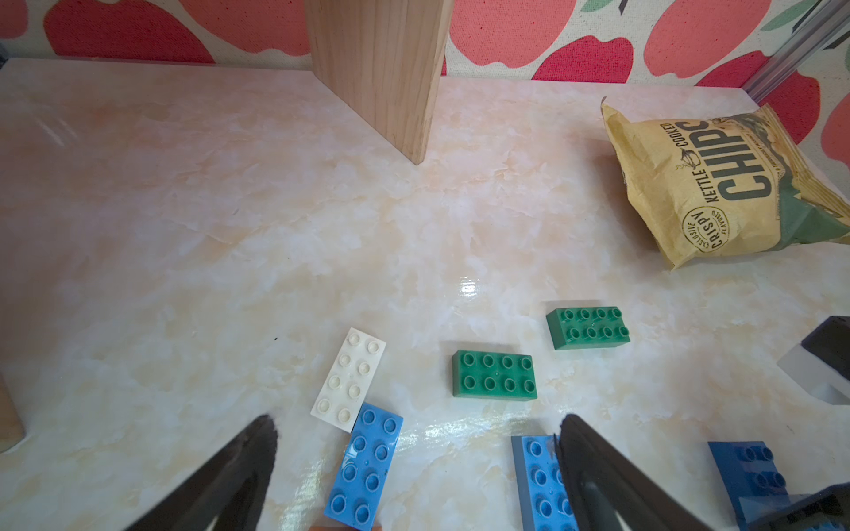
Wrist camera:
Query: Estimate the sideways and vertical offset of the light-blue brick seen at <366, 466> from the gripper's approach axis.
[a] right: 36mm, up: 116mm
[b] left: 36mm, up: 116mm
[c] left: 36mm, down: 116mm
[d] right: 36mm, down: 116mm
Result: c
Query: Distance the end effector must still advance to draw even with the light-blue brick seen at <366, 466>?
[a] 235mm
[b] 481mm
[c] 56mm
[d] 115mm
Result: c
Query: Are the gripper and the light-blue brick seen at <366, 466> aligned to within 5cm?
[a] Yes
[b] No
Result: b
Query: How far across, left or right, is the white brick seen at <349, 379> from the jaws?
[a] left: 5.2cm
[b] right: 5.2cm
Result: a
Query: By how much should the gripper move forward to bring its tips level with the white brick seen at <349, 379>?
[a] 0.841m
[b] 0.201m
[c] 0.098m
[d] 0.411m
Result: c
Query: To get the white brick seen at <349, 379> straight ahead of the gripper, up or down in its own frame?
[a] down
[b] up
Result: a
